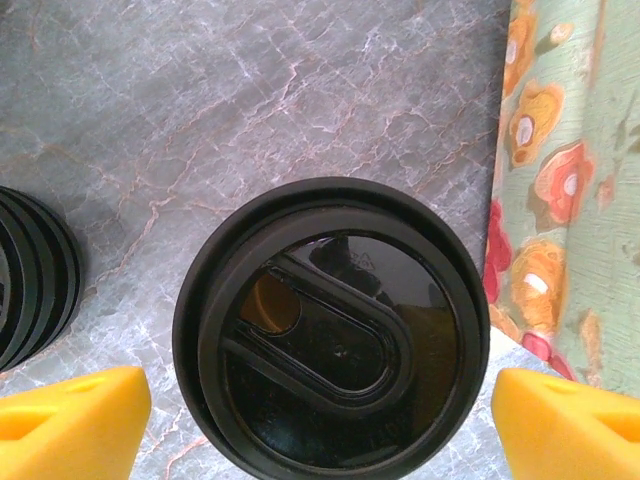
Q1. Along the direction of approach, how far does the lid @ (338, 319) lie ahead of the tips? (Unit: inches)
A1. 0.5 in

